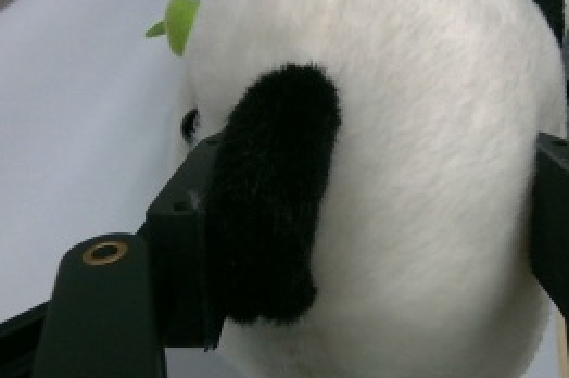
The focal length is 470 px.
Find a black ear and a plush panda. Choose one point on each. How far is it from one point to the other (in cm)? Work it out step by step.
Black ear: at (270, 177), depth ≈ 7.4 cm
Plush panda: at (374, 64), depth ≈ 8.1 cm
Offset in the image plane ≈ 2.5 cm
Depth offset = 8.1 − 7.4 = 0.7 cm
Total distance = √(offset in the image plane² + depth offset²) = √(2.5² + 0.7²) = 2.6 cm
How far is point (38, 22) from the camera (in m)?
0.274
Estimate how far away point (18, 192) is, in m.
0.215
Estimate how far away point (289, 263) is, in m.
0.075
